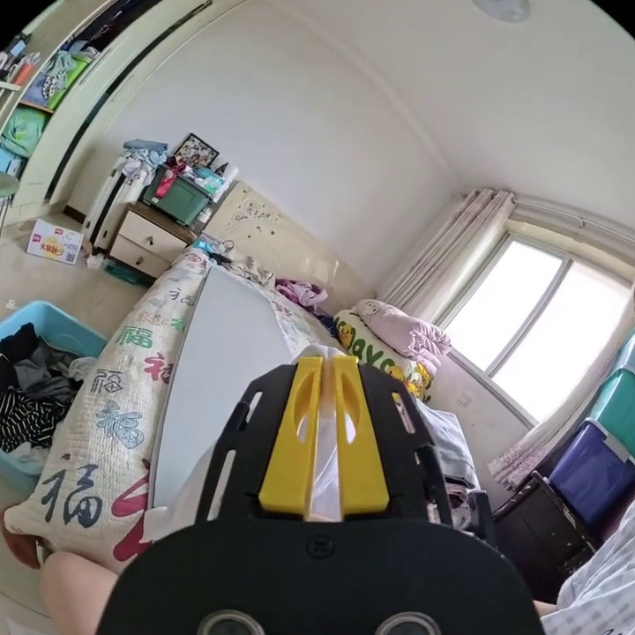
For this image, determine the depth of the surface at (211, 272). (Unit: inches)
54.6 in.
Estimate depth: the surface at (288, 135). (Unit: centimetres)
208.4 cm.
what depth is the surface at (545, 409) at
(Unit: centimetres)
131.4 cm.
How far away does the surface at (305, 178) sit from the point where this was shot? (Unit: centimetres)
232.4 cm.
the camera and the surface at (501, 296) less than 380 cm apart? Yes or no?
Yes.
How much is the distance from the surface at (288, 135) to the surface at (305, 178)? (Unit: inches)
18.9 in.
